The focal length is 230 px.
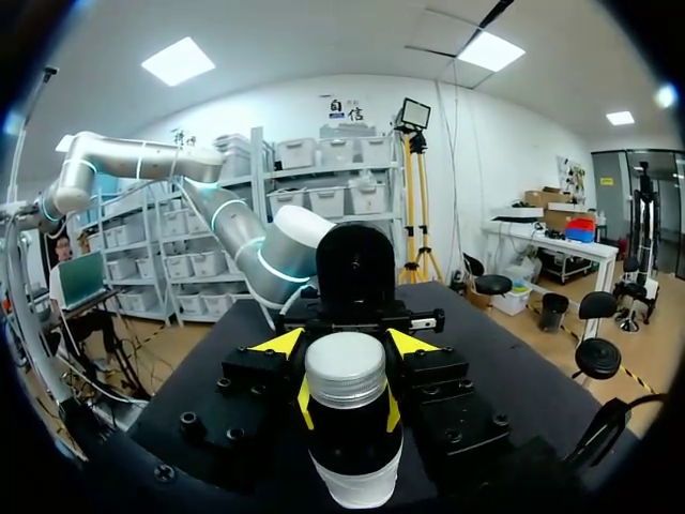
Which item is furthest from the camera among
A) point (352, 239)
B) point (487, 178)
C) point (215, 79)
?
point (487, 178)

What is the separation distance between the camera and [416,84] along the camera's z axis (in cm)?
200.7

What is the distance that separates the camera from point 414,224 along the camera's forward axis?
7.172ft

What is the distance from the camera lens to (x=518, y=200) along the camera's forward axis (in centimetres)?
236.2

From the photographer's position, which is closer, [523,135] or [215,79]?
[215,79]

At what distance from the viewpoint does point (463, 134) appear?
2.154 metres

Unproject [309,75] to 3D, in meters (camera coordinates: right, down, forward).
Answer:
(-0.413, -1.940, 1.887)

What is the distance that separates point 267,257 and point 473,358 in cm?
39.4

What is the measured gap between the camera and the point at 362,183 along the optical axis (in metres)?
1.648

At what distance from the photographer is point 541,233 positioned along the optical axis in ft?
4.619

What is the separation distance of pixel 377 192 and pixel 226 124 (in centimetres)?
187.9

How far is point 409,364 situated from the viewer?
0.256 ft

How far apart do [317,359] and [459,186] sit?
2653 millimetres

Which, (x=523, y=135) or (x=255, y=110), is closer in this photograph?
(x=255, y=110)

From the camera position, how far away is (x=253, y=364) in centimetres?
7.6

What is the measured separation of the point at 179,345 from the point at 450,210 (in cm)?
302.6

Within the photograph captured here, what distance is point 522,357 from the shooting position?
28.1 centimetres

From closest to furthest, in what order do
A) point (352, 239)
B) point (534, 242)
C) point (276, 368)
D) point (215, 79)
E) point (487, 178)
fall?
1. point (276, 368)
2. point (352, 239)
3. point (534, 242)
4. point (215, 79)
5. point (487, 178)

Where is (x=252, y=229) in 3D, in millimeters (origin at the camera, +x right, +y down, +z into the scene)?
(-185, -45, 410)

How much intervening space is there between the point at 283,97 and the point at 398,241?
196.4cm

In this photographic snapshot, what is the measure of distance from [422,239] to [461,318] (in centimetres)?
179.3

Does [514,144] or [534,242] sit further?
[514,144]

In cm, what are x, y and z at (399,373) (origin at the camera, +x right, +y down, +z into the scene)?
(2.2, 5.1, 8.3)
